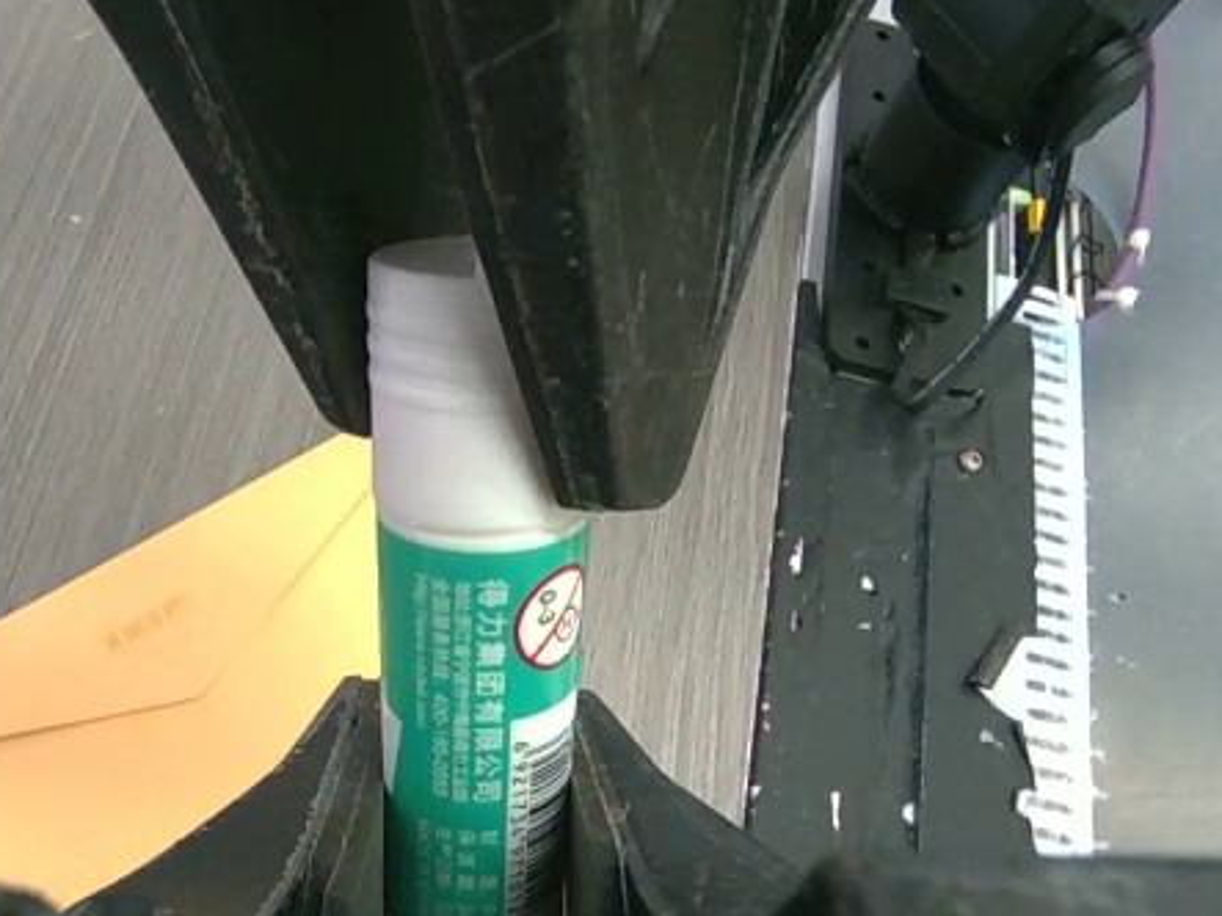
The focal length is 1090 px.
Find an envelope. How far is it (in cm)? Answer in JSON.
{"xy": [42, 757], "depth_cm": 33.9}
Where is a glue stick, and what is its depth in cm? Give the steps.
Location: (478, 550)
Edge pixels: (380, 641), (579, 635)
Size in pixels = sqrt((579 - 380)^2 + (641 - 635)^2) = 199 px
Physical size: about 1.8 cm
Distance = focal length * physical size / size in pixels = 1090 * 1.8 / 199 = 9.9 cm
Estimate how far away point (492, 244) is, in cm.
7.2
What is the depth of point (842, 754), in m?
0.383
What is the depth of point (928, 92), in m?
0.424
